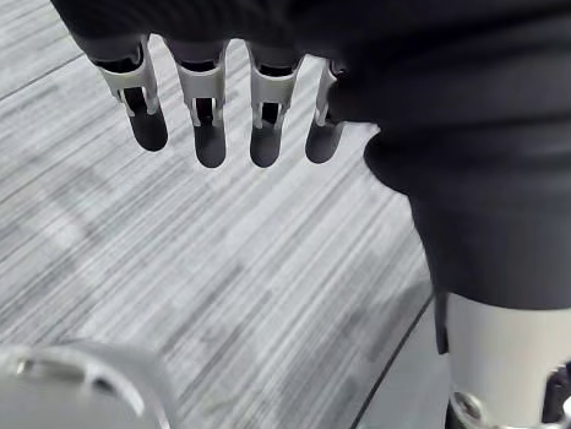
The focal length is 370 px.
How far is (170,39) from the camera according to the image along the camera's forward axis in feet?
0.28

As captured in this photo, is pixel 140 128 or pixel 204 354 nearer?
pixel 140 128

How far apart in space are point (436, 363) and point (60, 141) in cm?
69.9

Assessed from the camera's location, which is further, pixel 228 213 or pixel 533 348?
pixel 228 213

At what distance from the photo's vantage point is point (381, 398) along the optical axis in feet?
2.11

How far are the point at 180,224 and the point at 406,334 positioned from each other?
459 millimetres

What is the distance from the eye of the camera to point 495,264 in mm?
66

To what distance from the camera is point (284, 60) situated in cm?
11.6

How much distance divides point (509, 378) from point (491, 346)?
10 mm

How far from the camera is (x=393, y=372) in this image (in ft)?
2.19

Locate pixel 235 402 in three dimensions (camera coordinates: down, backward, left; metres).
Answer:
(0.280, -0.549, 0.074)

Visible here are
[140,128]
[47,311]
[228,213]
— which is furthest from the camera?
[228,213]

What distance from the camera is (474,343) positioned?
78 millimetres

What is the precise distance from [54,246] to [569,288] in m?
0.57

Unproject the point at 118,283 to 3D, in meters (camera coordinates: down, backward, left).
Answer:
(0.099, -0.526, 0.239)

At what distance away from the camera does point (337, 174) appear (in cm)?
73.2

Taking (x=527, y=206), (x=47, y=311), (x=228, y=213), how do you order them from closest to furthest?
(x=527, y=206) < (x=47, y=311) < (x=228, y=213)

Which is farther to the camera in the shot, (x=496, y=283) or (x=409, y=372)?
(x=409, y=372)

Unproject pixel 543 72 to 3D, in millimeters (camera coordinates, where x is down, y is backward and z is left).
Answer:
(-18, -47, -32)

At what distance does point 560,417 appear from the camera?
0.09m

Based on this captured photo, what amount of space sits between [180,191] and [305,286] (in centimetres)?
26.5

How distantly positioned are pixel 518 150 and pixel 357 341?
652 mm

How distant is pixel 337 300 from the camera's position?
0.66 meters
